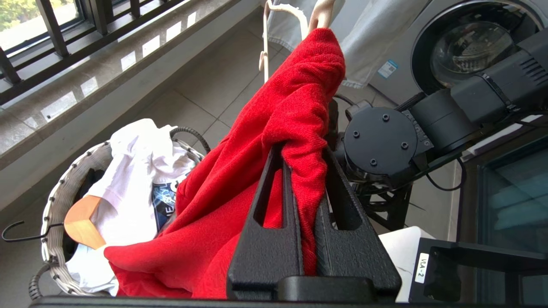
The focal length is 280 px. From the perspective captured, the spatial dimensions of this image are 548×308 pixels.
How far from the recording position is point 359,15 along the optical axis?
836mm

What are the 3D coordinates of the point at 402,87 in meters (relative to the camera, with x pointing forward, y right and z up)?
(1.557, 0.716, 0.399)

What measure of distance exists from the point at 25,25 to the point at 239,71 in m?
0.828

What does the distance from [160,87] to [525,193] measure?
1.792 meters

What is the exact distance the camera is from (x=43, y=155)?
29.25 inches

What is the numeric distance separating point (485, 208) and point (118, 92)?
1.774 m

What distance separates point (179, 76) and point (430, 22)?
3.872ft

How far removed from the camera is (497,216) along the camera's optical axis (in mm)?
1435

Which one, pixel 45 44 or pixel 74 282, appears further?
pixel 45 44

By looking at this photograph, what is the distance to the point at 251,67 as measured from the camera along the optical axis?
140.1cm

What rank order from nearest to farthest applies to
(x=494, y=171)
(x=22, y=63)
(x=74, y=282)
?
(x=74, y=282), (x=22, y=63), (x=494, y=171)

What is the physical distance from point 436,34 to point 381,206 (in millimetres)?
1120

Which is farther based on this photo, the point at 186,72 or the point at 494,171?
the point at 494,171

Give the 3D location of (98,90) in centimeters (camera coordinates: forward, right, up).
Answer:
(77.4, -49.5, 19.3)

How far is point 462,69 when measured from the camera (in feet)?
4.719

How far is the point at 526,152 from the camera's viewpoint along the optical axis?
4.667ft

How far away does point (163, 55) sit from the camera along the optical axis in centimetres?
95.4

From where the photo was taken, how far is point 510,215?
4.582 feet

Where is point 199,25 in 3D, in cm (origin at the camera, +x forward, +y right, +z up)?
(104.8, -28.7, 50.7)

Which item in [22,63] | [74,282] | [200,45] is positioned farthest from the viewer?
[200,45]

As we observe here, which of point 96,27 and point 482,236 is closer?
point 96,27

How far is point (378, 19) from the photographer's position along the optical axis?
72.3cm

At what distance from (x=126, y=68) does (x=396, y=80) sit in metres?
1.343
